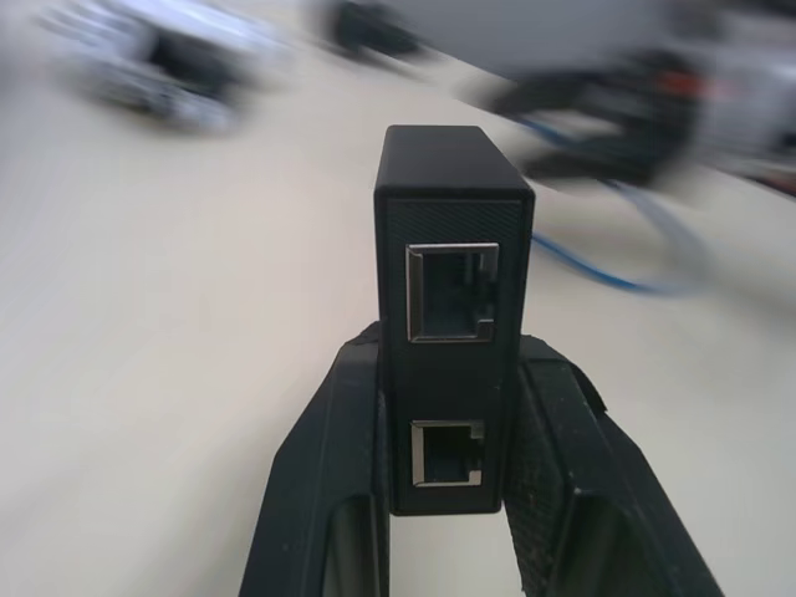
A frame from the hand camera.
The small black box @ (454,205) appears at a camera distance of 6.6 cm.
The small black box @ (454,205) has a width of 2.0 cm.
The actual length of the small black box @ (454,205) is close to 7.3 cm.
